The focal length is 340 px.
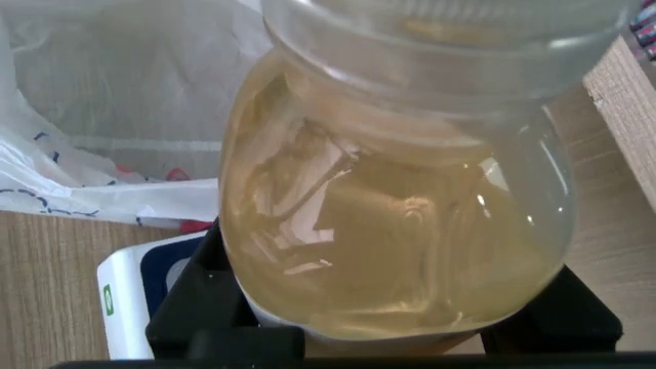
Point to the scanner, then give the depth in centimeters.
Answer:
(154, 292), 17.8 centimeters

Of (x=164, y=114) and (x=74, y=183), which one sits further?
(x=164, y=114)

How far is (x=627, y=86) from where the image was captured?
0.181 metres

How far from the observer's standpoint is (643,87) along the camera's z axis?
17.4 cm

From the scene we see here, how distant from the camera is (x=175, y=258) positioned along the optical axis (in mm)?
188

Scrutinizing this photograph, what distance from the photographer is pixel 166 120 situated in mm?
267

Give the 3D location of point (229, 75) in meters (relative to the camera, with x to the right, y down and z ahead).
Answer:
(-0.090, -0.101, 0.314)

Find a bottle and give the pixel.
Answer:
(400, 205)

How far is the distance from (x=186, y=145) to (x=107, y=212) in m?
0.084

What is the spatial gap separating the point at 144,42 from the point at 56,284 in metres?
0.195

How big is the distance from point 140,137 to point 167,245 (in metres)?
0.111

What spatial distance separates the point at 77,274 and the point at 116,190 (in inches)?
2.73

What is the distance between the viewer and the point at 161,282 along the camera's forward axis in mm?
181

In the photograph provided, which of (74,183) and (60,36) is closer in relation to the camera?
(74,183)

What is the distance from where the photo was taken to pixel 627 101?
0.599ft

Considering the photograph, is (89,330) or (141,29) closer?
(89,330)

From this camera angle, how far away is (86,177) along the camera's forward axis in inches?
6.60

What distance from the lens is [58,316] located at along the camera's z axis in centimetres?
18.6

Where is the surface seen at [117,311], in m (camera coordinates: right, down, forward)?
(-0.111, 0.069, 0.176)
